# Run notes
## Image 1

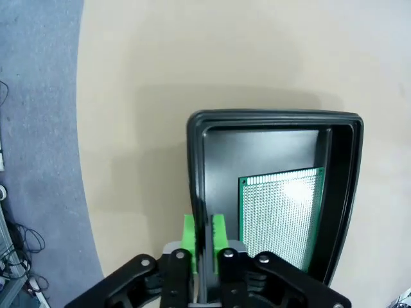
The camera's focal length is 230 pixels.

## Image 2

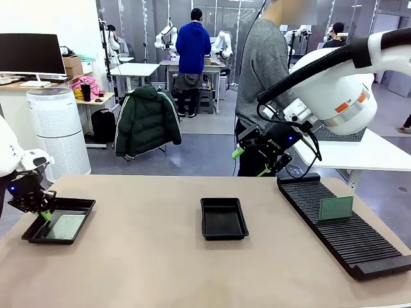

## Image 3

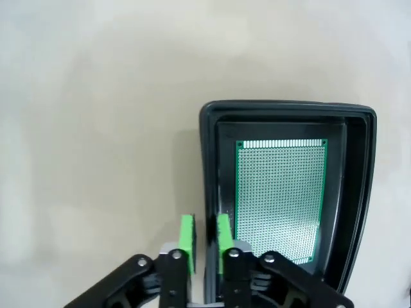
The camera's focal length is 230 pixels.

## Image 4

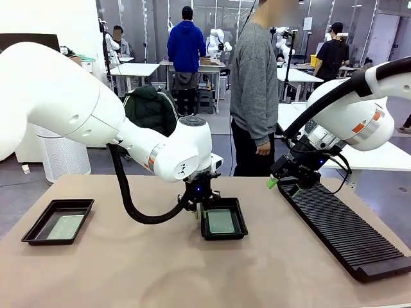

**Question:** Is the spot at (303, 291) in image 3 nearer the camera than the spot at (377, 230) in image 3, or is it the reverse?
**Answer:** Pretty sure it's the spot at (303, 291) in image 3.

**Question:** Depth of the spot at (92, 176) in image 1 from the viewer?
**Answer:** The spot at (92, 176) in image 1 sits about 6.2 in away.

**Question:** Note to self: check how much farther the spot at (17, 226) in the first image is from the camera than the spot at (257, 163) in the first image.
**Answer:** By about 33.1 in.

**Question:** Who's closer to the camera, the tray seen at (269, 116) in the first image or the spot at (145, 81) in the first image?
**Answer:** Should be the tray seen at (269, 116) in the first image.

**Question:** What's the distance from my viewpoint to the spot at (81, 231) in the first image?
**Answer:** Estimated at 42.1 in.

